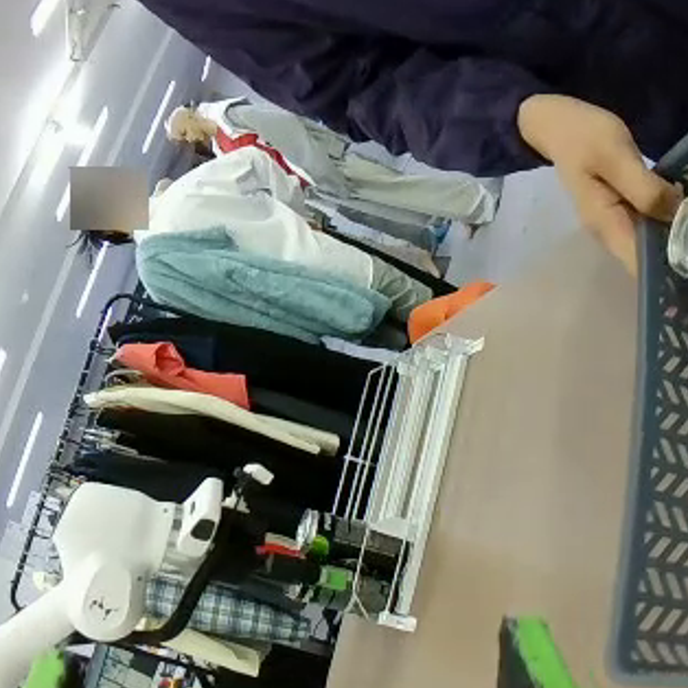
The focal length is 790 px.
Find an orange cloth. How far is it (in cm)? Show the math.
Location: (161, 362)
Edges: (124, 346), (247, 402)
Apparent span = √((247 − 124)² + (402 − 346)²) = 135 px
Real span ≈ 34.5 cm
Depth = focal length × real span ÷ apparent span = 790 × 34.5 ÷ 135 = 201.9 cm
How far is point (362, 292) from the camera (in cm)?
225.3
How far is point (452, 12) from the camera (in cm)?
57.9
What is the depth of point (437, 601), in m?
0.874
